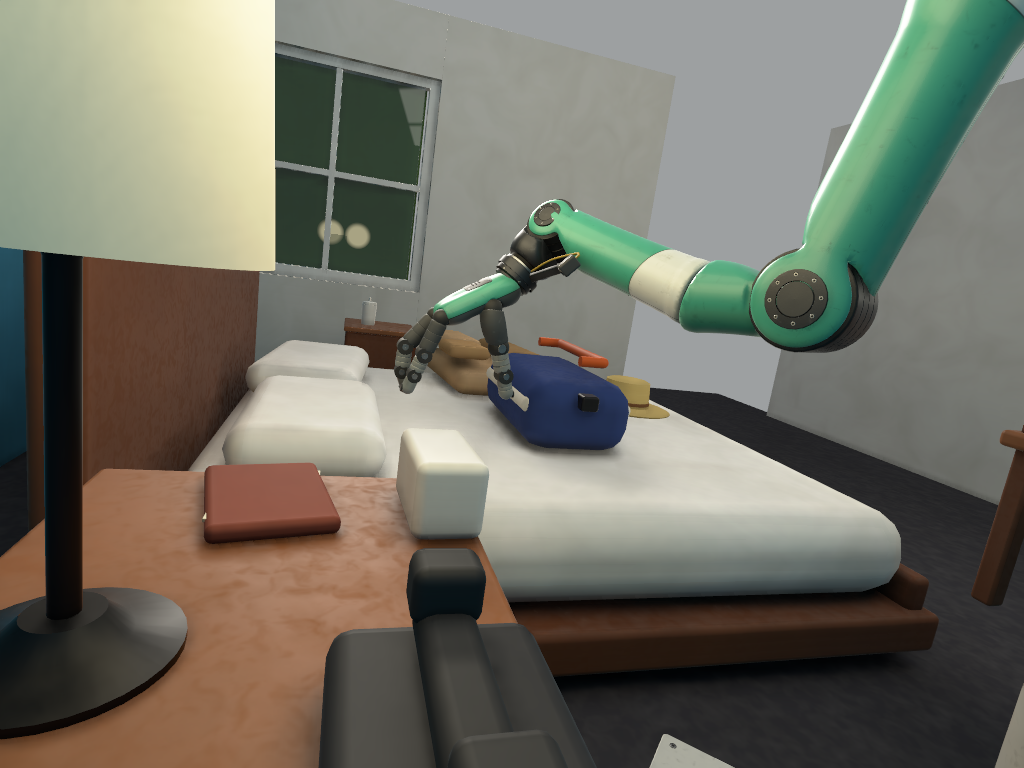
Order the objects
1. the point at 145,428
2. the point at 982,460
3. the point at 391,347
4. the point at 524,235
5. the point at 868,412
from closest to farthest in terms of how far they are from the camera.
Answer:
the point at 524,235
the point at 145,428
the point at 391,347
the point at 982,460
the point at 868,412

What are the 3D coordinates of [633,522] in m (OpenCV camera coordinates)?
(0.312, 0.355, 1.468)

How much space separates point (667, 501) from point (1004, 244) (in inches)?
147.13

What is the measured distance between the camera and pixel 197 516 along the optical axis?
0.748 meters

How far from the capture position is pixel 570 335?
470.8cm

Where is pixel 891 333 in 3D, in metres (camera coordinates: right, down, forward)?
(2.954, -0.393, 4.453)

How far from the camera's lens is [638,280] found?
70.0 cm

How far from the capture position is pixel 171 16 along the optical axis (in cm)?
32.8

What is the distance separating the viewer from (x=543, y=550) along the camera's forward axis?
1.370 metres

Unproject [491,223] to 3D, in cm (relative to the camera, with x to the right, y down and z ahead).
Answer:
(-15.6, -121.9, 434.3)

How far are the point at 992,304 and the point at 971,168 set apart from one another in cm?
99.3

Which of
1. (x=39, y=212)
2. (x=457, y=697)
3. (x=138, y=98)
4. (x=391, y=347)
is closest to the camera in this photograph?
(x=39, y=212)

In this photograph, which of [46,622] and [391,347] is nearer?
[46,622]

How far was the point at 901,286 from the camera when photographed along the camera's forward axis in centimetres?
440.4

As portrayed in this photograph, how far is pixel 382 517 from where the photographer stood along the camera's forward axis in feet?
2.693

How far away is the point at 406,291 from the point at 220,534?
3733 mm

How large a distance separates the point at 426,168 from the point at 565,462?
311.1cm

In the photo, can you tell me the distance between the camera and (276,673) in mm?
494

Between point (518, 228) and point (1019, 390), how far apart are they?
346.4 cm

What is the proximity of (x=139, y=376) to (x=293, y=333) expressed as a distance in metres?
3.009

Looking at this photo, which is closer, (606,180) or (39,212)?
(39,212)

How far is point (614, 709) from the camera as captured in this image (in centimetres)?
139.3
